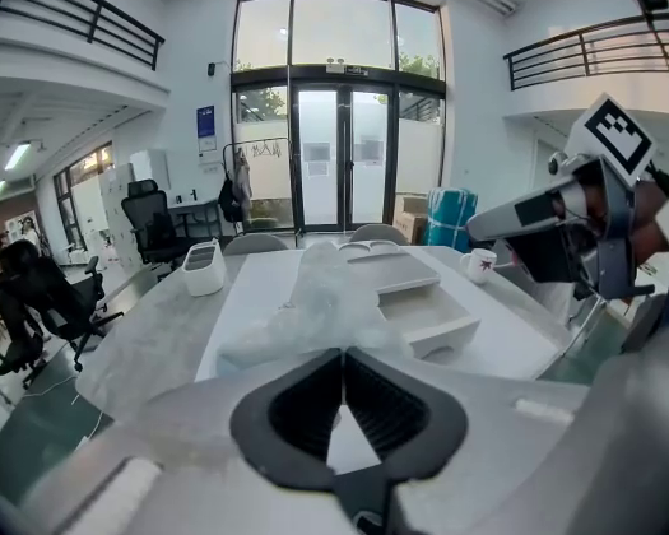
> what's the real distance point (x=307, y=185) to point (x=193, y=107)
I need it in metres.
2.123 metres
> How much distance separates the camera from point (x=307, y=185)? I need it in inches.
110.9 inches
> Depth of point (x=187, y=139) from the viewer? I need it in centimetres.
205.6 centimetres
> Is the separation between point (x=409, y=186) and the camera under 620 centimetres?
yes
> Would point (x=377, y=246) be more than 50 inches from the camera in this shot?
no
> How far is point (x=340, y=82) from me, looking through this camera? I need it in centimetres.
207.2 centimetres
